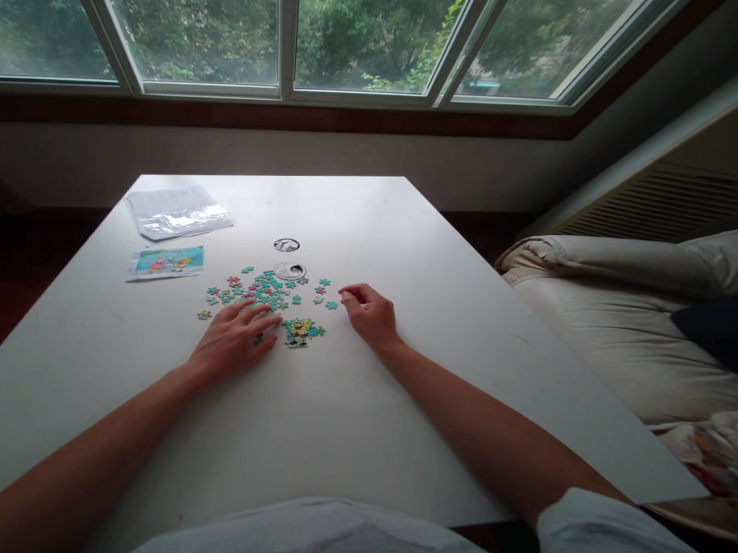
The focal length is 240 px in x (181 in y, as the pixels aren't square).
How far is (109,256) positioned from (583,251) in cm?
168.1

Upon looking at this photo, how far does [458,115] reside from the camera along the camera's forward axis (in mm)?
1479

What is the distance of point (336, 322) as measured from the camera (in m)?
0.423

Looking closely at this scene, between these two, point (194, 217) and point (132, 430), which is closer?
point (132, 430)

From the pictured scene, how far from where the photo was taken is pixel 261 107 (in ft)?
3.655

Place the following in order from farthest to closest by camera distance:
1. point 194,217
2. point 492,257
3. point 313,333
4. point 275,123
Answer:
point 492,257
point 275,123
point 194,217
point 313,333

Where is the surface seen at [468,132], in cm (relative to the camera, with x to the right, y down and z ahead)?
(54.5, -112.3, 166.5)

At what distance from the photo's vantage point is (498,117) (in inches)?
61.09

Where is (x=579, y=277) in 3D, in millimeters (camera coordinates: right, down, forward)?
(861, 5, 1392)

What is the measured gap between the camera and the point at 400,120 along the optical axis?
1396 millimetres

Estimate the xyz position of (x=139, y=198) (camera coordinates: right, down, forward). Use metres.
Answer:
(-0.637, -0.298, 0.516)

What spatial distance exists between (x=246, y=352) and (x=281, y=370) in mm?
61

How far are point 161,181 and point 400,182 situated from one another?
2.605ft

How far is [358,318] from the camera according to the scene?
1.221ft

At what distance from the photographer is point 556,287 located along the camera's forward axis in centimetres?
141.3

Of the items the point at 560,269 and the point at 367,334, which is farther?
the point at 560,269

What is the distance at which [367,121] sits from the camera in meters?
1.354

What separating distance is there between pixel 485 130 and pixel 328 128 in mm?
911

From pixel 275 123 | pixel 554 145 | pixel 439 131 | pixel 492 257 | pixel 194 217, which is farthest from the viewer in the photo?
pixel 492 257

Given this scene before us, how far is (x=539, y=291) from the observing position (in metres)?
1.425

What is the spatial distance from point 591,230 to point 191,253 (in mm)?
2335

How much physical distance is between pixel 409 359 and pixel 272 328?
21.3cm

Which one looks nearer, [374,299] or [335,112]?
[374,299]
